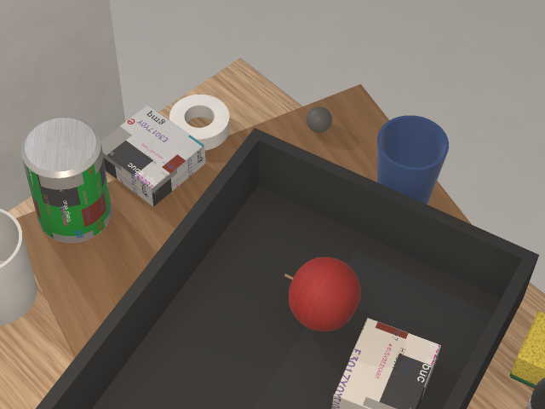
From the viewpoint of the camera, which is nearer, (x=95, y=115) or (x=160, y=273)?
(x=160, y=273)

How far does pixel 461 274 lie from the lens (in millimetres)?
1069

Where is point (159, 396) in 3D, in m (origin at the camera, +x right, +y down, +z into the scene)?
(-0.101, 0.172, 0.993)

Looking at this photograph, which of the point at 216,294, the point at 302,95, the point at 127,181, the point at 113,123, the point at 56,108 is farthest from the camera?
the point at 302,95

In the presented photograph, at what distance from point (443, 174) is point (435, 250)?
113.9cm

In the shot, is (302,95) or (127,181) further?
(302,95)

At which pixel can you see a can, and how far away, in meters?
[67,179], 1.014 meters

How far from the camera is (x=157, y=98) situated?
7.515 feet

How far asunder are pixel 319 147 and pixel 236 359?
0.271 meters

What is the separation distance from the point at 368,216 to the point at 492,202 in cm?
111.3

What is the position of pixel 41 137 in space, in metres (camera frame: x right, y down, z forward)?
(-0.216, -0.062, 1.034)

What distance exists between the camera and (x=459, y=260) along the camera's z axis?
1.054m

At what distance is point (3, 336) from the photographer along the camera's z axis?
1.032 m

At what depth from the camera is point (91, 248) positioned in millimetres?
1093

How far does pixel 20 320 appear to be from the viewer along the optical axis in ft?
3.421

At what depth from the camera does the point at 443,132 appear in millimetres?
1048

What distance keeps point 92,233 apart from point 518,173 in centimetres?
128.4

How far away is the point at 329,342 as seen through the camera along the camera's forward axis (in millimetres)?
1030
